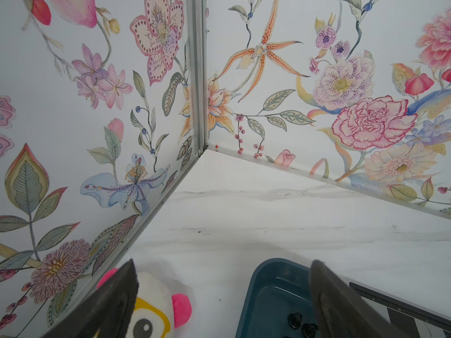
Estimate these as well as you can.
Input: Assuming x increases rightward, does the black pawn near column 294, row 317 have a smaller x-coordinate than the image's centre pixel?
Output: No.
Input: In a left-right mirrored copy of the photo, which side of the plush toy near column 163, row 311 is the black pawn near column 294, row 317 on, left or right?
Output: Left.
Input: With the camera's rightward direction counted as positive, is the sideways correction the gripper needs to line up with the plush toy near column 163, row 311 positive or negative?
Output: Negative.
